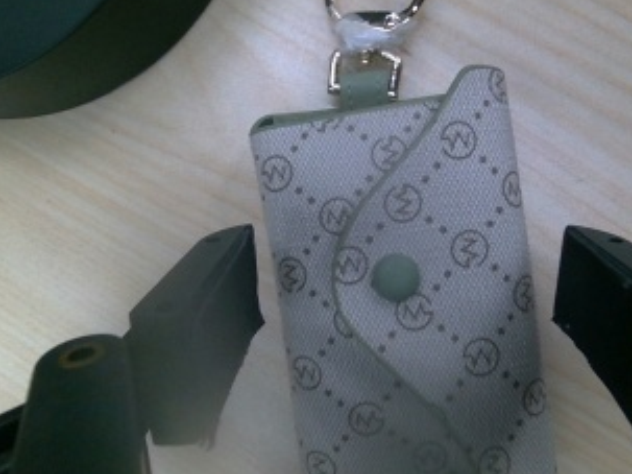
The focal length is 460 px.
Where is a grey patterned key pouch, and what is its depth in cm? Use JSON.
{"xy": [395, 289], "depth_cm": 9.9}
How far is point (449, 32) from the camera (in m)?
0.123
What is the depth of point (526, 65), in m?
0.123
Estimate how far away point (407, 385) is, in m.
0.106
